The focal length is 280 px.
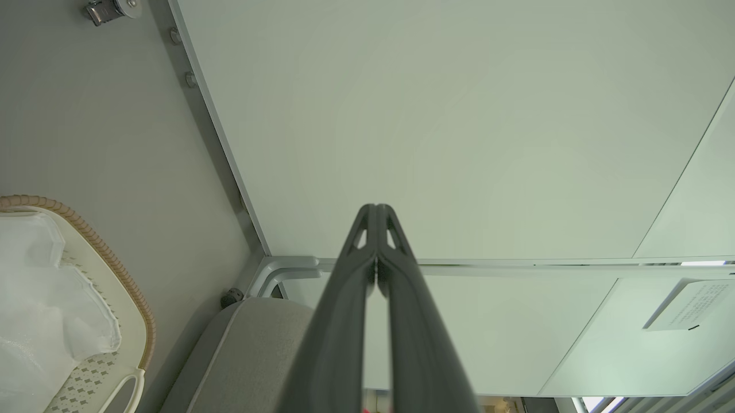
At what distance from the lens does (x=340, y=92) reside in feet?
1.99

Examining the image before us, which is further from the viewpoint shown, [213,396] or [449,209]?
[449,209]

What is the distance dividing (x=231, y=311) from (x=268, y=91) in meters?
0.53

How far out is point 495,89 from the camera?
0.57 metres

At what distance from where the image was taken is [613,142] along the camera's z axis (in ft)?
2.01

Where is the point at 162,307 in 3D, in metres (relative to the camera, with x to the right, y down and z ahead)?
(-0.446, 0.239, 0.589)

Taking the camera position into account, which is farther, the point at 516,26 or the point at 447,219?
the point at 447,219

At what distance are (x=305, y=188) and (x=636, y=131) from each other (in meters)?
0.79

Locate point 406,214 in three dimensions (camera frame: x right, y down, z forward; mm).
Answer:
(105, 50, 786)

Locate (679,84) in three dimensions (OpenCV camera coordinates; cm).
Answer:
(62.4, -22.7, 52.8)

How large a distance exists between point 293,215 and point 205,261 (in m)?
0.26

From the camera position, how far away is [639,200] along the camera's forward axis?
69.7 centimetres

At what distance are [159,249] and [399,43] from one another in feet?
2.14

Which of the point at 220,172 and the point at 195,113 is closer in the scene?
the point at 195,113

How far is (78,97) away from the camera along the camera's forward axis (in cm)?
42.4

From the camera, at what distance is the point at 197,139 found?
70.2 centimetres

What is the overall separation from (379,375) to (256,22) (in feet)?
4.78

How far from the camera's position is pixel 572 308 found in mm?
954

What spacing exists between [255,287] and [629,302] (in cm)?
122.1

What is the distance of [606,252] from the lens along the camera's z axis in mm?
810

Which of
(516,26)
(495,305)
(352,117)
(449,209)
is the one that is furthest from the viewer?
(495,305)

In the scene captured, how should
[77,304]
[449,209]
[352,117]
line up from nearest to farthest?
1. [77,304]
2. [352,117]
3. [449,209]

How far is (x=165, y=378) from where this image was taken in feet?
1.93
